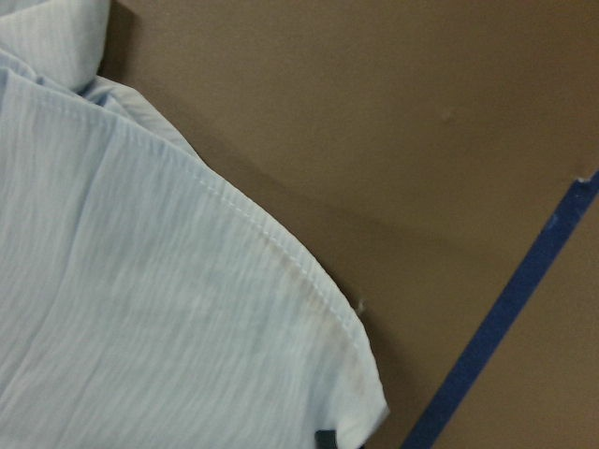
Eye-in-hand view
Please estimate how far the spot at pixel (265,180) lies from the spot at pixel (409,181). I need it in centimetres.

That's roughly 6 cm.

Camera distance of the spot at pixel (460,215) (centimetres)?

Approximately 17 cm.

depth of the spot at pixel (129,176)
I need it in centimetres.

18 cm.

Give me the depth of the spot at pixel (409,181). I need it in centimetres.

I'd say 17 cm.

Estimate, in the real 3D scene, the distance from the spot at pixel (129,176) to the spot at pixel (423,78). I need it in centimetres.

My estimate is 13 cm.

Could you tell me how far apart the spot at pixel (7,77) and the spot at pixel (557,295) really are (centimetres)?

Looks like 25 cm.

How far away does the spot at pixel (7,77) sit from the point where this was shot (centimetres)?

About 19 cm from the camera.

